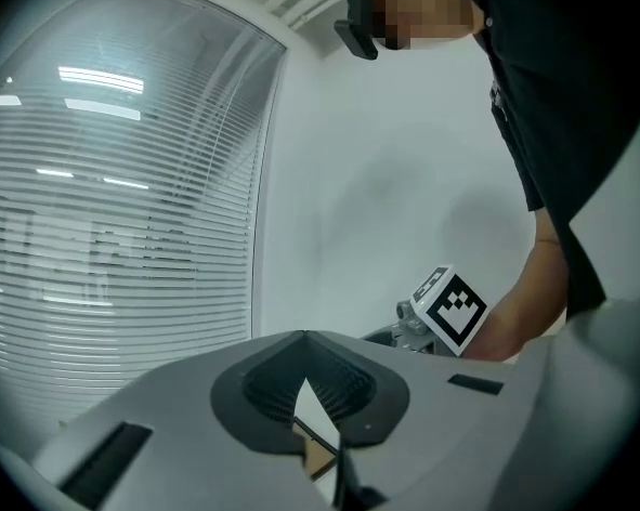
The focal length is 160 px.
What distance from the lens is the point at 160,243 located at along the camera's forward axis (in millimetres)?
288

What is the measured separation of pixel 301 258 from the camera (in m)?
0.601

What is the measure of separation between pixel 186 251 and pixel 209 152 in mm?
297

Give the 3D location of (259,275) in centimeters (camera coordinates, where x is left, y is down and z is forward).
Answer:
(18.1, 6.1, 46.7)

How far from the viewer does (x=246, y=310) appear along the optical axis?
45.9cm

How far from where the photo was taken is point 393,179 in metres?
0.503

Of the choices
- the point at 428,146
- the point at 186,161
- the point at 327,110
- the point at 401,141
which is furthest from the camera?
the point at 327,110

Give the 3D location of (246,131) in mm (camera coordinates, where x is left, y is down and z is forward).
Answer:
(251, -431, 448)

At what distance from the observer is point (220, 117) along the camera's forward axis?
1.220ft

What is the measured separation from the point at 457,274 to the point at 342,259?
48.1cm

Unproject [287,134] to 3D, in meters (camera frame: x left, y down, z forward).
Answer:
(0.125, -0.485, 0.553)

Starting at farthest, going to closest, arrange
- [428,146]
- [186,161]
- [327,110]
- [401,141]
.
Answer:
1. [327,110]
2. [401,141]
3. [428,146]
4. [186,161]

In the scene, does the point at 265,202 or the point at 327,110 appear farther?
the point at 327,110

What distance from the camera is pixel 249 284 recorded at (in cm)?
47.2

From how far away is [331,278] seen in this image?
642mm

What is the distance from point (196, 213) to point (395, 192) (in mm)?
604

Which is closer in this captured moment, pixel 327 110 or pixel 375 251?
pixel 375 251

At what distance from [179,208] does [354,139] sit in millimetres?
689

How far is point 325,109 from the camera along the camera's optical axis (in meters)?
0.711

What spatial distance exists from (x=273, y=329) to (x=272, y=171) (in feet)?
1.744

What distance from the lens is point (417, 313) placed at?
0.454 feet

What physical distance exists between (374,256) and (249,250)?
405mm
